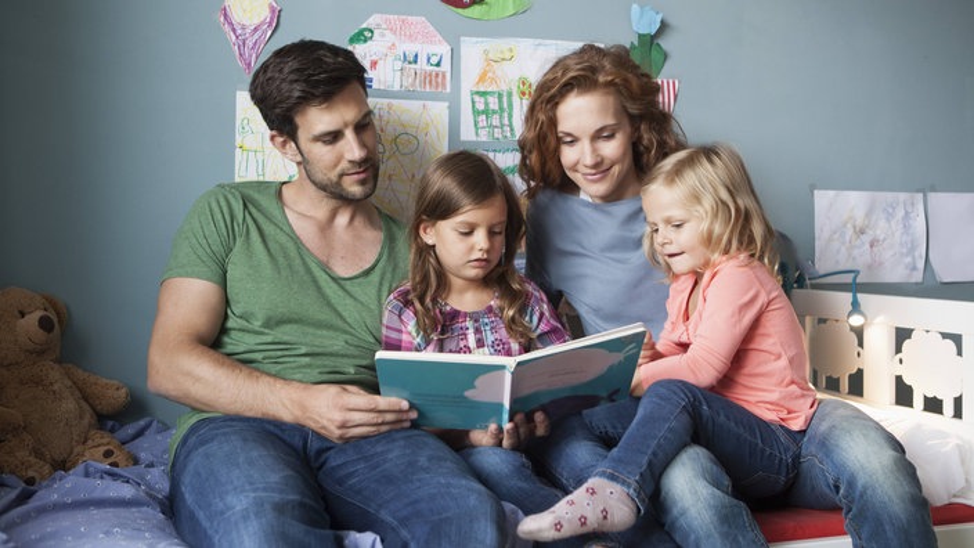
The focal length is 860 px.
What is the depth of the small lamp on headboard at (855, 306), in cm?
180.8
